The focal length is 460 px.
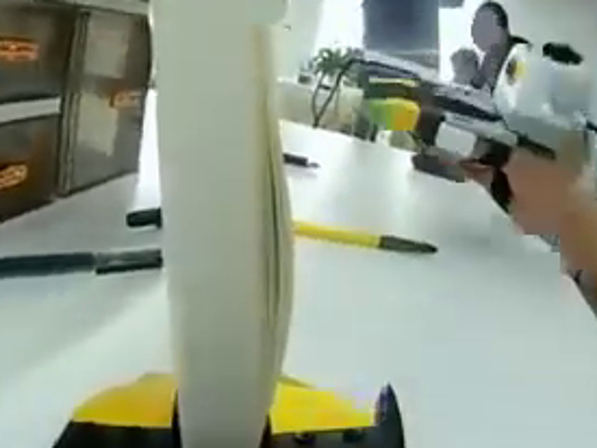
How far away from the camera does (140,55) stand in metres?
0.324

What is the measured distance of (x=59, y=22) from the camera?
22.1 centimetres

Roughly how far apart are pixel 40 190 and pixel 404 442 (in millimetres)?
245

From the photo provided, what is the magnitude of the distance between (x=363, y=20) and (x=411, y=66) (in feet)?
0.612

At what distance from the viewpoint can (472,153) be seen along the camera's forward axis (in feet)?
1.128

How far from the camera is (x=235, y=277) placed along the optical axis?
6.6 cm

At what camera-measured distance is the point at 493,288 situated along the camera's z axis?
0.322 m

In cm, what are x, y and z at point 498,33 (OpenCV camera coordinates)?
(114.9, -99.2, 222.2)

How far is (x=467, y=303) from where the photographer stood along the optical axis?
0.948 ft

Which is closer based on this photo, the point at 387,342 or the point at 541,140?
the point at 387,342

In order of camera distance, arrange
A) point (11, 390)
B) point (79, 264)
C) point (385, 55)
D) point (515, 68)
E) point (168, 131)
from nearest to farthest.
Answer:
point (168, 131), point (11, 390), point (79, 264), point (515, 68), point (385, 55)

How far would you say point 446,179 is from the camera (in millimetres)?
672

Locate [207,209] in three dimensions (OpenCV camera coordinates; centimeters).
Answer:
(-1.2, -0.2, 6.1)

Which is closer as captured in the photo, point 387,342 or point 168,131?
point 168,131

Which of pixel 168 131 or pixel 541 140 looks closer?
pixel 168 131

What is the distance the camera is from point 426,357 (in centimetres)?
22.2

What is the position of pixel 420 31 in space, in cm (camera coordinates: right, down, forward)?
(31.1, -45.3, 102.4)

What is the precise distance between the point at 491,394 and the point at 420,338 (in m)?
0.054

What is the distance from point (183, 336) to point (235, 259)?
0.016 m

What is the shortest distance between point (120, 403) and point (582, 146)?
0.385 metres

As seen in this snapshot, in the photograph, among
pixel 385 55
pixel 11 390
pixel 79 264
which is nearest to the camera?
pixel 11 390

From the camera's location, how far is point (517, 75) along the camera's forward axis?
337mm

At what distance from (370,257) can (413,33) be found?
0.851m
